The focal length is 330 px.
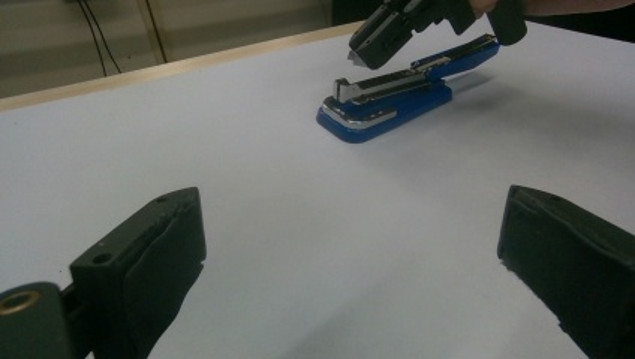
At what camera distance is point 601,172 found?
23.8 cm

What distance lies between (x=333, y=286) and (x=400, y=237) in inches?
2.04

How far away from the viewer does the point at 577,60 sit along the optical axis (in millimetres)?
396

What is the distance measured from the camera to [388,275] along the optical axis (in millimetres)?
173

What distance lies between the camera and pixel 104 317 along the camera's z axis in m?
0.060

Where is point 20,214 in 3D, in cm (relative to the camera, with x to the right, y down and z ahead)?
(-18.9, 2.2, 20.5)

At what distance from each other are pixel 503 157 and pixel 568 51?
289mm

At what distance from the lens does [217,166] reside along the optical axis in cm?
24.1

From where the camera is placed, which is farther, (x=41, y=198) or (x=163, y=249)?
(x=41, y=198)

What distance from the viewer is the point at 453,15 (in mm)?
241

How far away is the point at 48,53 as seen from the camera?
1.068 m

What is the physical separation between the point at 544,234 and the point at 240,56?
1.533 feet

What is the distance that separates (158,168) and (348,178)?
140mm

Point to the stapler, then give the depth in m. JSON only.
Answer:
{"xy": [360, 118], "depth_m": 0.260}

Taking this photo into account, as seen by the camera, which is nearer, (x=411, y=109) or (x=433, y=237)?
(x=433, y=237)

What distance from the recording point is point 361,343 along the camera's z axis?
5.76 inches

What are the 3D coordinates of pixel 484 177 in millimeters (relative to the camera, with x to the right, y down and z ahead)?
(120, -2, 233)

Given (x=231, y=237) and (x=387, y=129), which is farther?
(x=387, y=129)
